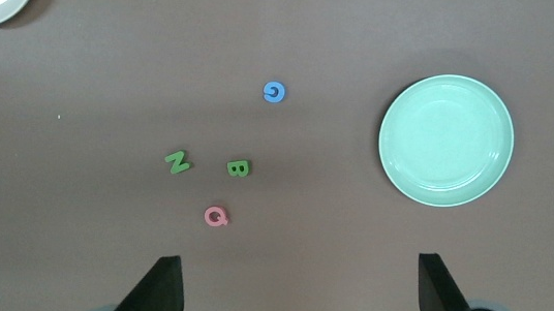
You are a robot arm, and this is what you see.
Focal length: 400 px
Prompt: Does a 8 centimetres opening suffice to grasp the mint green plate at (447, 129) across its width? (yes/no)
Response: no

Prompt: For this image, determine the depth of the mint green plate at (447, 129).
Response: around 60.1 centimetres

